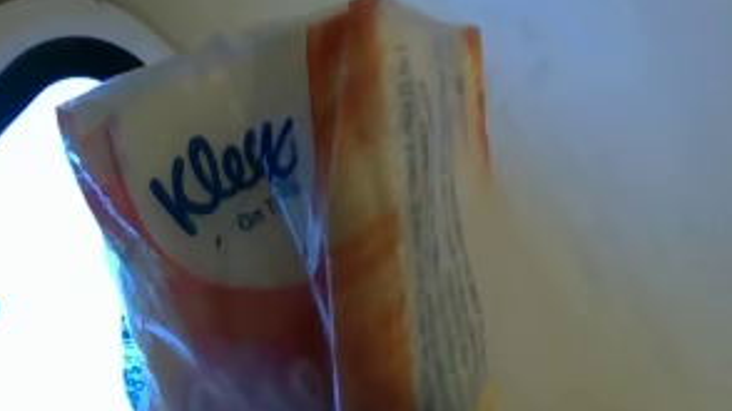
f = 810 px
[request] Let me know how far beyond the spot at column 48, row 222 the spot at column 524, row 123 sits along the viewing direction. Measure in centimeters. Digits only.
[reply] 4.1
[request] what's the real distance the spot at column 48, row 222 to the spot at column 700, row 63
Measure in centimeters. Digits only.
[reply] 11.8
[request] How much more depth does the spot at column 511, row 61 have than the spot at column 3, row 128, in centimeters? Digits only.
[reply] 3.7
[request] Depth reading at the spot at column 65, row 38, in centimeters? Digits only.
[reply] 13.0
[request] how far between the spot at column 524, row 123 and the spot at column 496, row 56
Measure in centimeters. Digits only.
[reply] 1.7
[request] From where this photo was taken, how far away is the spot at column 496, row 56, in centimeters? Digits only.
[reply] 16.2
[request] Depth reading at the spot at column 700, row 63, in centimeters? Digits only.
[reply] 14.8
